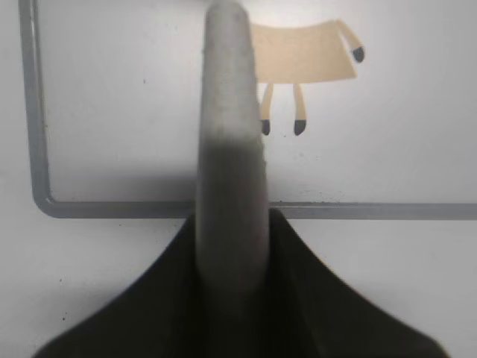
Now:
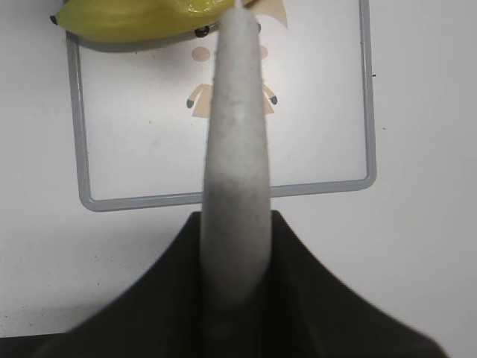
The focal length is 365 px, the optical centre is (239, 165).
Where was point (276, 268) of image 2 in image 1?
on the gripper
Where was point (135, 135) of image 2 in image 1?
[119, 102]
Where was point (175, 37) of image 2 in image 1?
out of view
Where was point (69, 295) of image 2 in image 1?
[23, 334]
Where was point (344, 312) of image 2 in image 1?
on the gripper
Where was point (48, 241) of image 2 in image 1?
out of view
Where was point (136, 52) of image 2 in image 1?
out of view
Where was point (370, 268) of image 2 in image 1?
out of view
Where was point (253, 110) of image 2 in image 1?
moved
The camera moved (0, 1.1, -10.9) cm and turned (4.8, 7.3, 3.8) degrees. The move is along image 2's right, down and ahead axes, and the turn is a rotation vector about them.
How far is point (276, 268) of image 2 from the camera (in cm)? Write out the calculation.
In image 1: it moves with the camera, so can't triangulate
Estimated depth ≈ 8.9 cm
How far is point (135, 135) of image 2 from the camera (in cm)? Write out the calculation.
In image 1: (119, 102)
Lens distortion: small
With the camera's turn undone = (119, 102) rotated by (-4.8, -7.3, -3.8) degrees = (63, 141)
Parallax in x = 63 − 135 = -72 px
Pixels from centre = 63 − 239 = -176 px
Depth = (focal length × move right − pixels from centre × move ahead) / parallax = (365 × 0 − (-176) × (-10.9)) / (-72) = (0 − 1918.4) / (-72) = -1918.4 / (-72) = 26.6 cm
